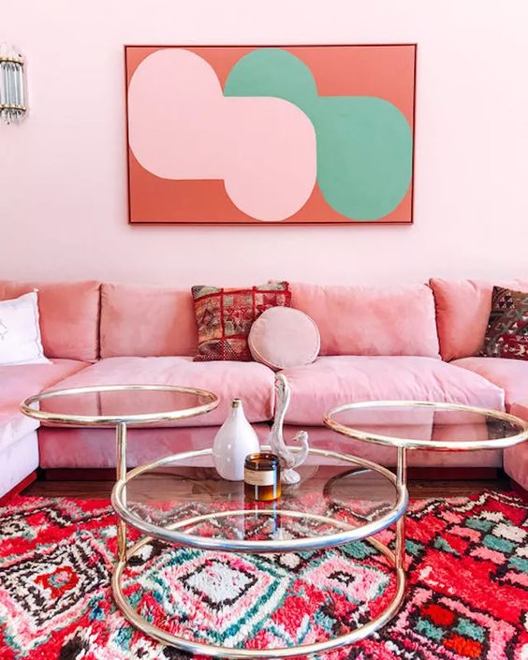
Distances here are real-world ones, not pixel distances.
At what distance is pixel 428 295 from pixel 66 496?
1.88 meters

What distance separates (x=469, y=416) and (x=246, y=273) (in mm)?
1809

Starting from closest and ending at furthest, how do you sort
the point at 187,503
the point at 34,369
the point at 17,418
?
the point at 187,503, the point at 17,418, the point at 34,369

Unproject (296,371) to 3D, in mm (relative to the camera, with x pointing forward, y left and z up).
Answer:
(2535, -132, -169)

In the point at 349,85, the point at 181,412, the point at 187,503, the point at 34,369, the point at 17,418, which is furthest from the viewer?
the point at 349,85

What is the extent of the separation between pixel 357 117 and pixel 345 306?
3.46ft

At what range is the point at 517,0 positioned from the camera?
10.6 ft

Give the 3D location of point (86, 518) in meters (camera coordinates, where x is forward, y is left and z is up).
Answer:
(1.97, 0.57, -0.60)

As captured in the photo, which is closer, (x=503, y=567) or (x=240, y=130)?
(x=503, y=567)

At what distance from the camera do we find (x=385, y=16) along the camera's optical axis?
3.23 metres

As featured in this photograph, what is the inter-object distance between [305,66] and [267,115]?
321mm

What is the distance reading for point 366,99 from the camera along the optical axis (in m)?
3.25

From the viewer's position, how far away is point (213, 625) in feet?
4.54

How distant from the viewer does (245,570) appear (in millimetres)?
1629

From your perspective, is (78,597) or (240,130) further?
(240,130)

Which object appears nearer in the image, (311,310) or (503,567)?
(503,567)

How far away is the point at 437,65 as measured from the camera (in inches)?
128

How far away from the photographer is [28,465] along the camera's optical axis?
2.21 m

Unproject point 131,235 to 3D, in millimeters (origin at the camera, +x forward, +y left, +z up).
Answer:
(3338, 714, 510)

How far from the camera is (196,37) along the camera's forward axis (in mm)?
3236

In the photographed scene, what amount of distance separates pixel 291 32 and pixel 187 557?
2.69 m

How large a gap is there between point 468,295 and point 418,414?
1.39 meters

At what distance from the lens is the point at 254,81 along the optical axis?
323 cm
